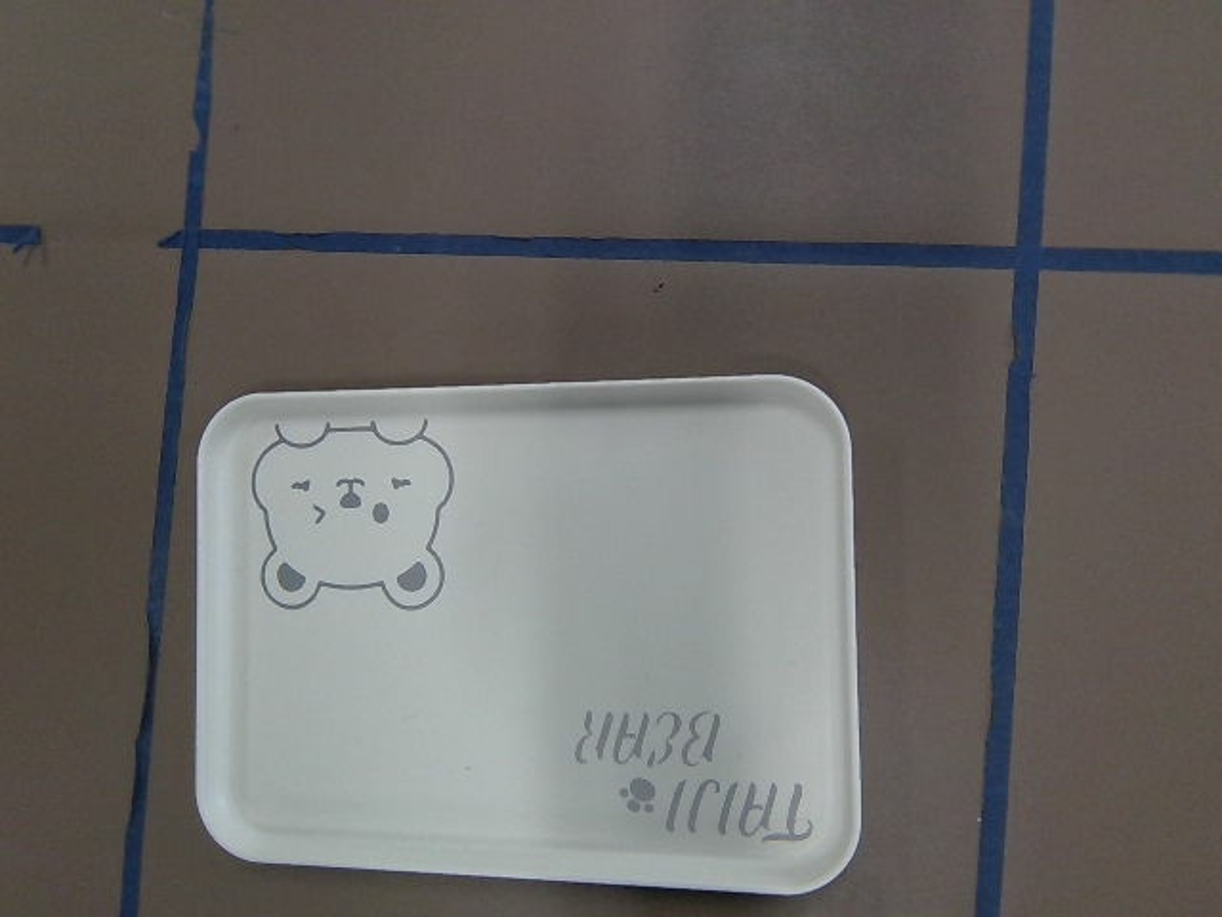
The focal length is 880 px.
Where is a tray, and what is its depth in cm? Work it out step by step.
Position in the image: (527, 629)
Edges: (197, 635), (854, 635)
Apparent size = 854 - 197 = 657 px
True size ≈ 31.2 cm
Distance = focal length · true size / apparent size = 880 · 31.2 / 657 = 41.8 cm
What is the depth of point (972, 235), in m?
0.39
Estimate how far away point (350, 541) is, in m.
0.43
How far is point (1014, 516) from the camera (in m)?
0.38
